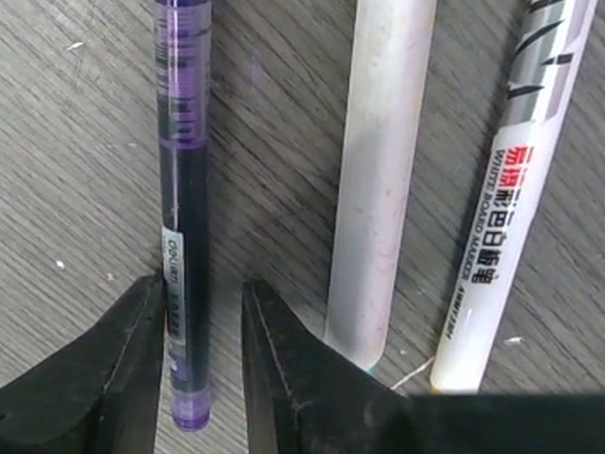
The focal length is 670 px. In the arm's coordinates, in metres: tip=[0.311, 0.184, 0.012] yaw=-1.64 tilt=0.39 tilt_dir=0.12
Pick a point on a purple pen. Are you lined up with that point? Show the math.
Purple pen: pixel (181, 137)
Spot straight below the gripper: (201, 292)
Offset right in the image ~ -0.002 m
Offset up in the image ~ 0.041 m
Image right, in the arm's axes = (cos(yaw), sin(yaw)) = (cos(-1.64), sin(-1.64)) = (-0.069, -0.998)
Image up, in the arm's axes = (-sin(yaw), cos(yaw)) = (0.998, -0.069)
Move = offset right * image right + offset up * image up = -0.002 * (-0.069, -0.998) + 0.041 * (0.998, -0.069) = (0.041, -0.001) m
New position = tip + move = (0.311, 0.184) + (0.041, -0.001) = (0.352, 0.183) m
Distance to move = sqrt(0.041**2 + (-0.001)**2) = 0.041 m
Lined up (within 0.02 m)? 0.041 >= 0.02, so no
